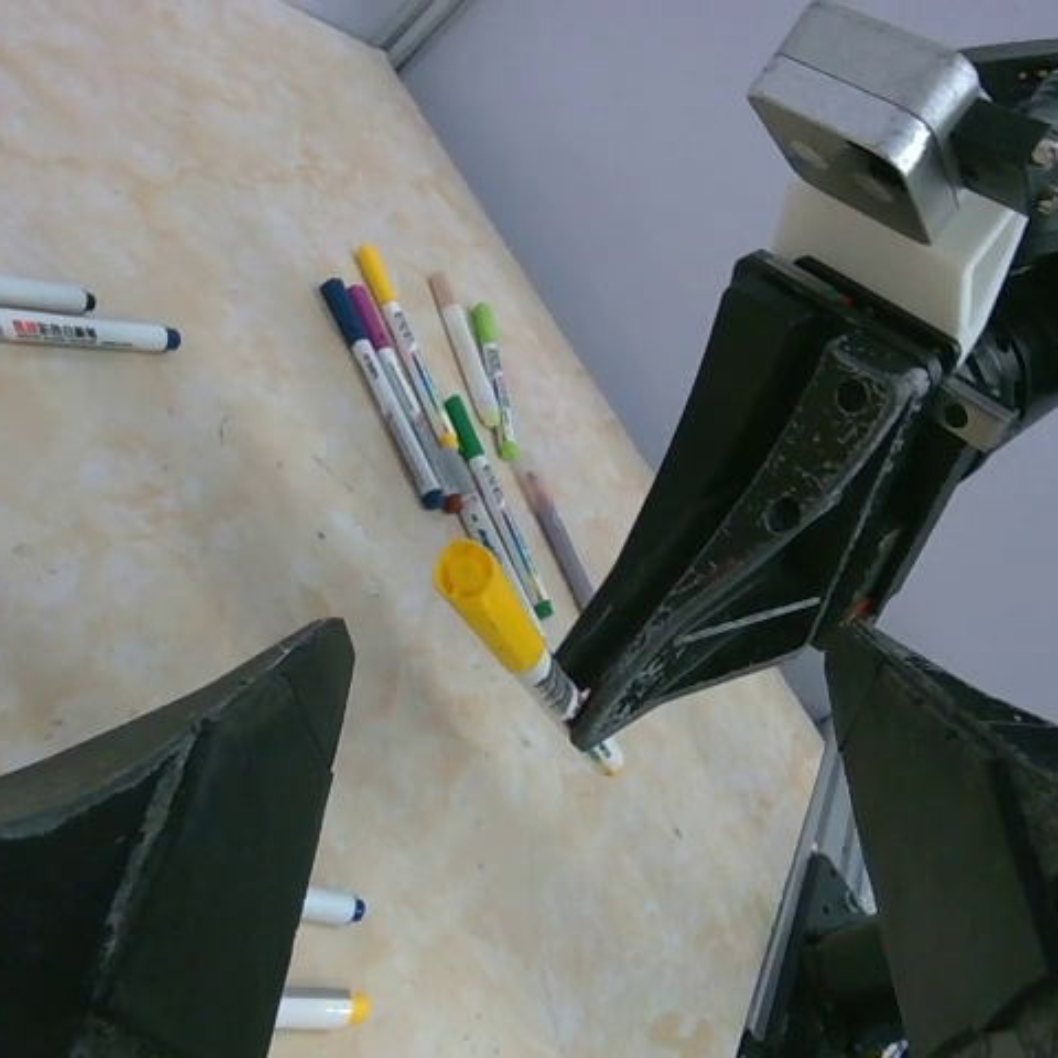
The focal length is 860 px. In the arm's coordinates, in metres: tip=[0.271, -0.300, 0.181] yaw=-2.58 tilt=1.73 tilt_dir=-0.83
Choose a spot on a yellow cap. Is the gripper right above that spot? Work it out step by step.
Yellow cap: pixel (472, 583)
Going straight down, the gripper lands at: (111, 963)
Error right in the image ≈ -0.017 m (as if seen from straight overhead; perspective puts the point's pixel right of the landing spot)
Error up in the image ≈ 0.013 m
Image right, in the arm's axes = (cos(yaw), sin(yaw)) = (cos(-2.58), sin(-2.58)) = (-0.846, -0.533)
Image up, in the arm's axes = (-sin(yaw), cos(yaw)) = (0.533, -0.846)
Move = error right * image right + error up * image up = -0.017 * (-0.846, -0.533) + 0.013 * (0.533, -0.846) = (0.021, -0.002) m
Goal = tip + move = (0.271, -0.300) + (0.021, -0.002) = (0.292, -0.302) m
Length of the move = sqrt(0.021^2 + (-0.002)^2) = 0.021 m
Lined up (within 0.02 m)? 0.021 >= 0.02, so no
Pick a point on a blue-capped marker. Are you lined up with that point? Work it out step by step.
Blue-capped marker: pixel (336, 296)
Going straight down, the gripper lands at: (111, 963)
Error right in the image ≈ -0.046 m (as if seen from straight overhead; perspective puts the point's pixel right of the landing spot)
Error up in the image ≈ 0.333 m
Image right, in the arm's axes = (cos(yaw), sin(yaw)) = (cos(-2.58), sin(-2.58)) = (-0.846, -0.533)
Image up, in the arm's axes = (-sin(yaw), cos(yaw)) = (0.533, -0.846)
Move = error right * image right + error up * image up = -0.046 * (-0.846, -0.533) + 0.333 * (0.533, -0.846) = (0.216, -0.257) m
Goal = tip + move = (0.271, -0.300) + (0.216, -0.257) = (0.487, -0.557) m
Length of the move = sqrt(0.216^2 + (-0.257)^2) = 0.336 m
Lined up (within 0.02 m)? 0.336 >= 0.02, so no
